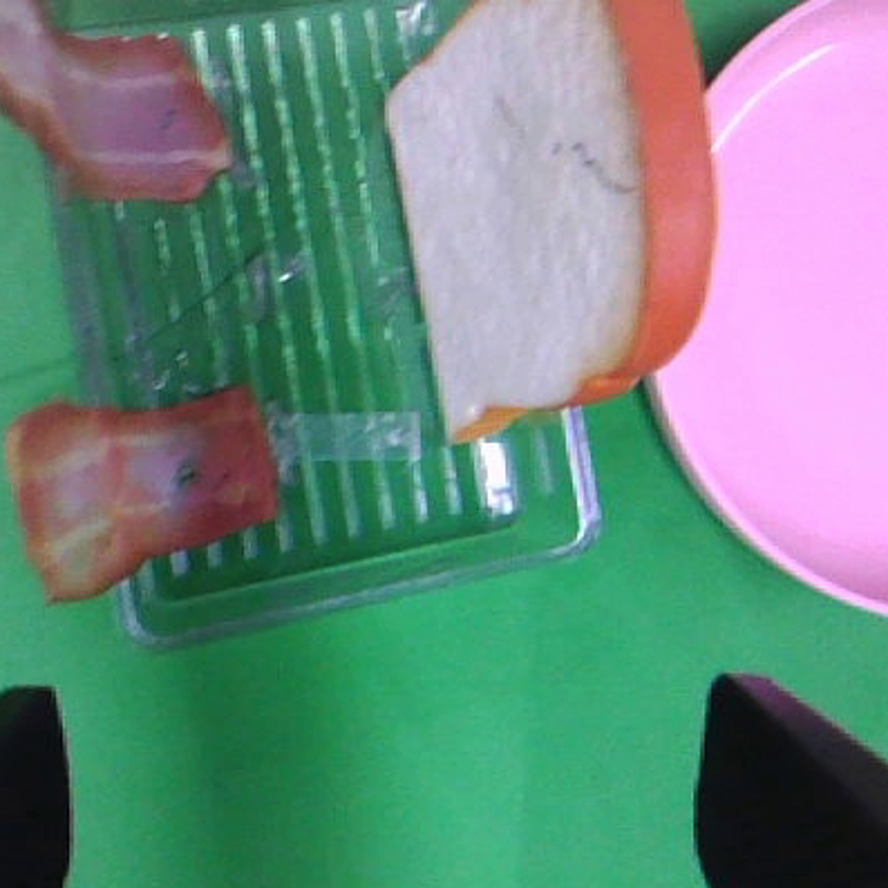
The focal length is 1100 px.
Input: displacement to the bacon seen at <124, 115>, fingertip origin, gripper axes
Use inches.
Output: 2.9 to the left, 2.1 up, 9.8 forward
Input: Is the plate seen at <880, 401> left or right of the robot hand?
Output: right
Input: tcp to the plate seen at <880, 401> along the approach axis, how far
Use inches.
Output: 10.1
